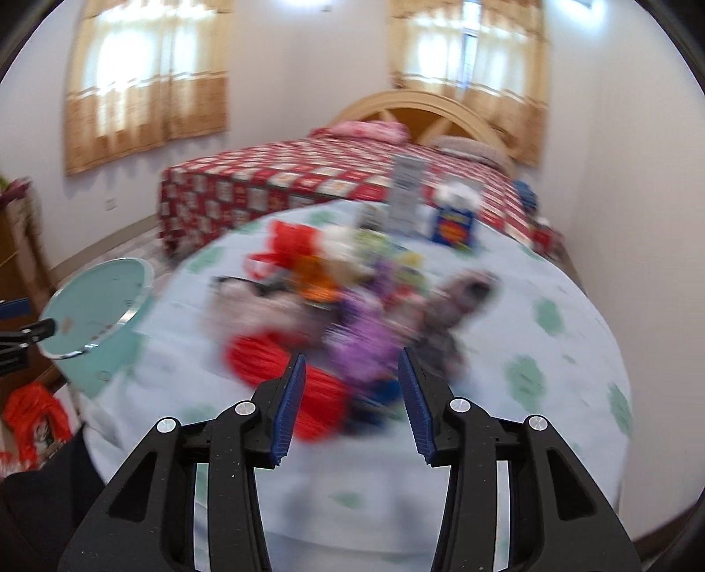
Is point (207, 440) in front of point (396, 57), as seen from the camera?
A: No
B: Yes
B
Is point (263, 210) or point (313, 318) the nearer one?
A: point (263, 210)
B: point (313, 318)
B
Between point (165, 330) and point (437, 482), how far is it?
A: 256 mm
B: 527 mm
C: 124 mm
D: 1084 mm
A
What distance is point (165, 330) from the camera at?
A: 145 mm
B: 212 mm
B
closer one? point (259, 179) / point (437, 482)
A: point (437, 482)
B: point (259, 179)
A
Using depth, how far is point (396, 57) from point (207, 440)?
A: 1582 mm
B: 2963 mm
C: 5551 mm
B
